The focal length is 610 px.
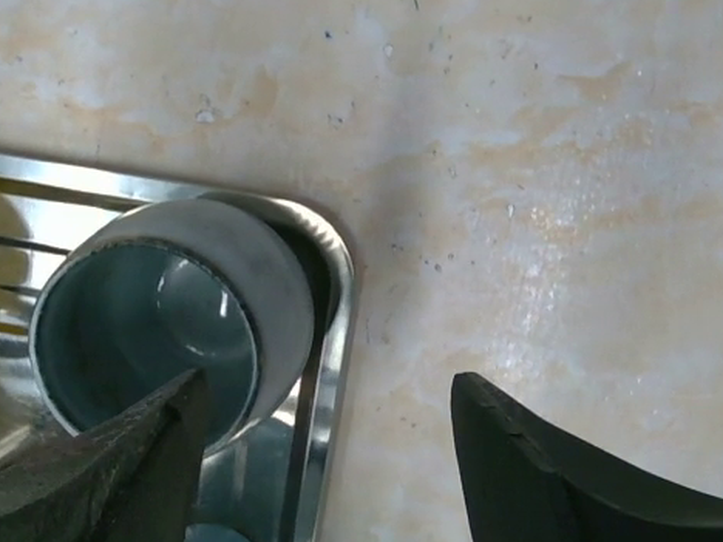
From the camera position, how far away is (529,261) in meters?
0.266

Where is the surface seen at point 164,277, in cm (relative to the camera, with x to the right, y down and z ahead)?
(-8.8, 0.3, 26.9)

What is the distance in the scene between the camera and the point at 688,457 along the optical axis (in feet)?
0.905

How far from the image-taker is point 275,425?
0.286 meters

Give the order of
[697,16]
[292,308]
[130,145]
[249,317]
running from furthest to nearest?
[130,145] > [697,16] > [292,308] > [249,317]

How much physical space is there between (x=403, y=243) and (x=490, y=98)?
7.0 centimetres

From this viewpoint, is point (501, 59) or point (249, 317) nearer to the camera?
point (249, 317)

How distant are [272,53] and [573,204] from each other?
14.3 cm

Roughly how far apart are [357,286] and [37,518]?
21.3 centimetres

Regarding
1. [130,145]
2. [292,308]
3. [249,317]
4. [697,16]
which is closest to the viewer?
[249,317]

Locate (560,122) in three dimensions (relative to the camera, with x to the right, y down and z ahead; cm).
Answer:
(8.2, -6.1, 25.4)

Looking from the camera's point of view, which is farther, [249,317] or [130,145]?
[130,145]

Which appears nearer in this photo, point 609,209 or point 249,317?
point 249,317

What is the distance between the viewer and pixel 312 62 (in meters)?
0.258

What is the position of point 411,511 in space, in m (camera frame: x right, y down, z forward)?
(0.025, 0.118, 0.294)

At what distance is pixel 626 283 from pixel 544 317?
0.037 meters

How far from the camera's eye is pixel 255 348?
0.191 m

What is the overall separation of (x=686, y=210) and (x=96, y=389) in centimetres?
24.6

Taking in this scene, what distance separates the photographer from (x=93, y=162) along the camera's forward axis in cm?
27.4

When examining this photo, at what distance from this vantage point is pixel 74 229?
0.914ft

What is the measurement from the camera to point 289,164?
26.7 cm

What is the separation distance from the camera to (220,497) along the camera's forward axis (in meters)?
0.297

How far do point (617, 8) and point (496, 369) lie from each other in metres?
0.157
